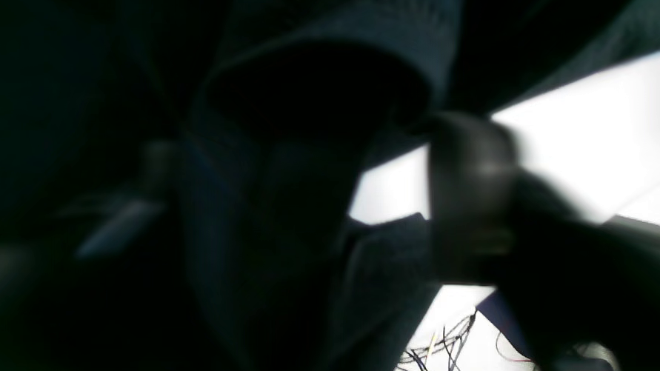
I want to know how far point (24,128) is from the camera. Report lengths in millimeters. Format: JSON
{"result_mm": 100}
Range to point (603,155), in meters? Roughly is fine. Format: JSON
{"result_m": 0.17}
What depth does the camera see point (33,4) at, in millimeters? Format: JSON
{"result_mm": 95}
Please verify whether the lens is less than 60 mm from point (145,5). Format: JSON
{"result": false}
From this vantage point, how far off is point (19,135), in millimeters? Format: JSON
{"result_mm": 100}
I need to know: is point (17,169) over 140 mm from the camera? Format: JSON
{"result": false}
